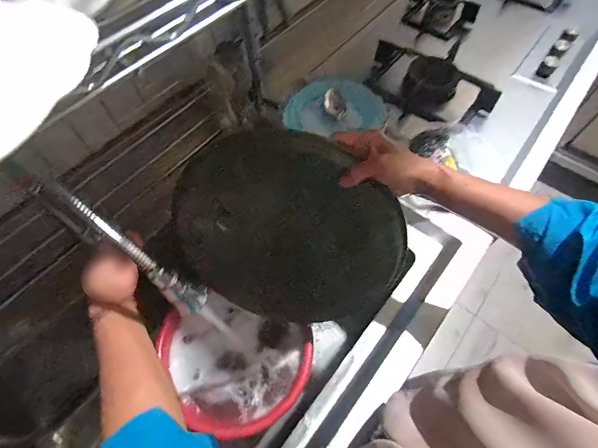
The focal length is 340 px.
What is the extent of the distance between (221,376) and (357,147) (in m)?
0.486

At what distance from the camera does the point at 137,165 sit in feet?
1.856

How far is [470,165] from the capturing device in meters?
0.721

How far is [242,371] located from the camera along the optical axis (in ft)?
2.092

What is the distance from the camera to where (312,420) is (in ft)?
1.571

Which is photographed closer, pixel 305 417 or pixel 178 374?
pixel 305 417

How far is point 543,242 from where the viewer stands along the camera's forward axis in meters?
0.359

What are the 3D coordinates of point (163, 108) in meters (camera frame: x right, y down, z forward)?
(-0.222, -0.190, 0.557)

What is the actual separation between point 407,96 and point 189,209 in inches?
20.21

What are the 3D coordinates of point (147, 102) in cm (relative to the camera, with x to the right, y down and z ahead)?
(-24.1, -19.3, 53.9)

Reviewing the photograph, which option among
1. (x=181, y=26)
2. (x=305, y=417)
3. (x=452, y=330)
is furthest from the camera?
(x=452, y=330)

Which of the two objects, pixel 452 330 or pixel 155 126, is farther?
pixel 452 330

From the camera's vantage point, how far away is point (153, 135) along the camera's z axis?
56.5 centimetres

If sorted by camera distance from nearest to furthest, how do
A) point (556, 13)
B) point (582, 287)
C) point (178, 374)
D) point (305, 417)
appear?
1. point (582, 287)
2. point (305, 417)
3. point (178, 374)
4. point (556, 13)

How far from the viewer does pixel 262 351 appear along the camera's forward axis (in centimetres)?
65.2

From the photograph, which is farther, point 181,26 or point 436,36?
point 436,36

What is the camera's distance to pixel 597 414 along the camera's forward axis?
21.3cm

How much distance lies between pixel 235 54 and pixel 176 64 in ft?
0.316

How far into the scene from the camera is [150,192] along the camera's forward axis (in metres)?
0.584

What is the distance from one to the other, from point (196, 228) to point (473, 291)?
46.50 inches

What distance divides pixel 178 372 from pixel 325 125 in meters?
0.568

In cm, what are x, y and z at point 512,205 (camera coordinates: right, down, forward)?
(23.6, -2.1, 37.6)

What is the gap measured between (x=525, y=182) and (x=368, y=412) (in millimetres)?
617
